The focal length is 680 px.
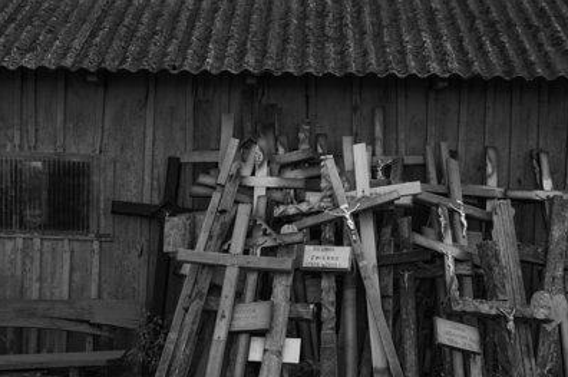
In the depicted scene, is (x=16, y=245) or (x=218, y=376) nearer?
(x=218, y=376)

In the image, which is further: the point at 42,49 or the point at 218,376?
the point at 42,49

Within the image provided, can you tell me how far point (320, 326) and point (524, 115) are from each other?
101 inches

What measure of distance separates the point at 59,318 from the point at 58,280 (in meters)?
0.36

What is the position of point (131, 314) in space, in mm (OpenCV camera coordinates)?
(-1334, 1102, 5904)

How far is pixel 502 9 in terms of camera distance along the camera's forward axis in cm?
646

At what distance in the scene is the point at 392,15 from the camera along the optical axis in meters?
6.38

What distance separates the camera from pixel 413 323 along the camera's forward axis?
16.1 feet

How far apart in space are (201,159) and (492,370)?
2.92 meters

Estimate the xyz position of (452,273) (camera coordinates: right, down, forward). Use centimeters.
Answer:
(124, 62, 502)

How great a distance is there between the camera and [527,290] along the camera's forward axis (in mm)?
5997

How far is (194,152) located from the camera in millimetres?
5938

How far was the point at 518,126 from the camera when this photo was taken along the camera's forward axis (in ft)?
19.7

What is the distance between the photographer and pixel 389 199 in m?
5.04

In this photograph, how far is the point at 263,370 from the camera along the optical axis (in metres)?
4.55

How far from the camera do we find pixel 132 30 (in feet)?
20.1

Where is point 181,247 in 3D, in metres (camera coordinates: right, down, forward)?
(-0.81, 0.47, 5.37)

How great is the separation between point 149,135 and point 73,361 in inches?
79.6

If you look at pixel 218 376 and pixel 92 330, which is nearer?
pixel 218 376

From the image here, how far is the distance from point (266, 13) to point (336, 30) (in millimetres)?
727

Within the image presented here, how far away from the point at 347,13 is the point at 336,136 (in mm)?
1221
